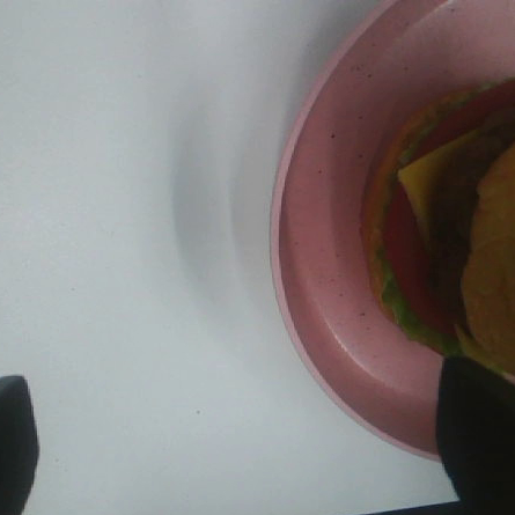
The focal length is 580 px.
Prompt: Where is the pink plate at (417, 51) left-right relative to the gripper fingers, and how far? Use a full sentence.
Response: Seen from the wrist camera, the pink plate at (417, 51) is offset from the fingertips by 3.0 inches right.

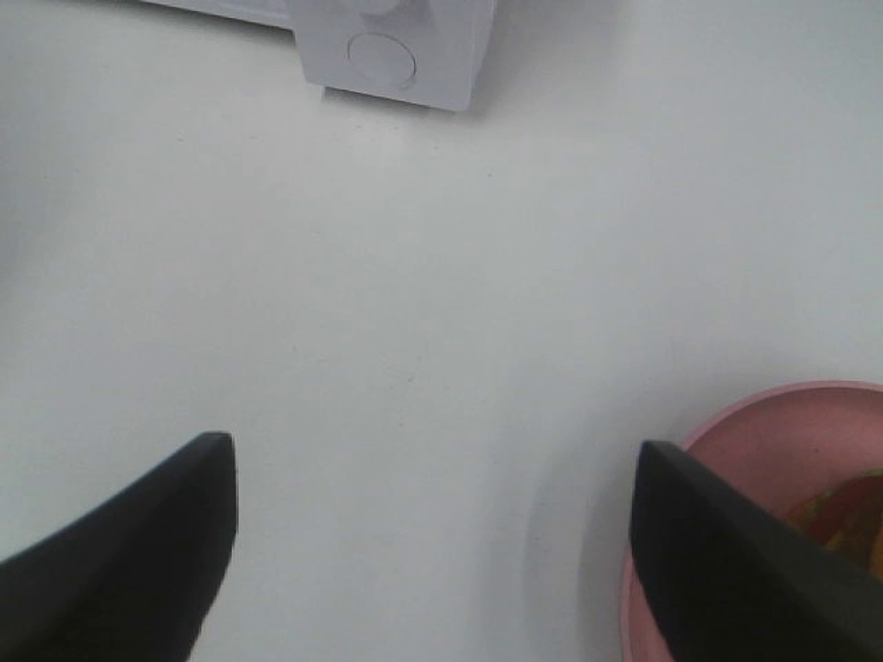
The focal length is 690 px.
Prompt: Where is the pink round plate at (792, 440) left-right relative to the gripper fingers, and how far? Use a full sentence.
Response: Seen from the wrist camera, the pink round plate at (792, 440) is offset from the fingertips by 6.2 inches right.

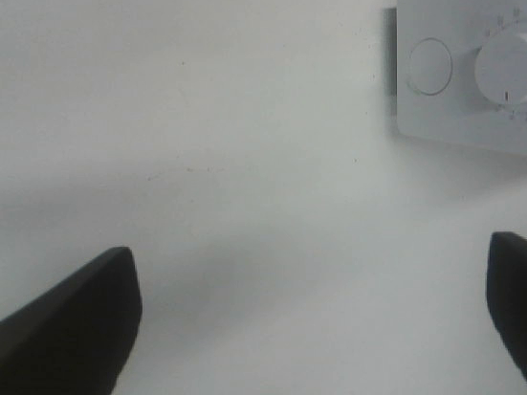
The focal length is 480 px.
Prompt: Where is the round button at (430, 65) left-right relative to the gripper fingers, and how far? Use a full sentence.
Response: Seen from the wrist camera, the round button at (430, 65) is offset from the fingertips by 3.3 inches right.

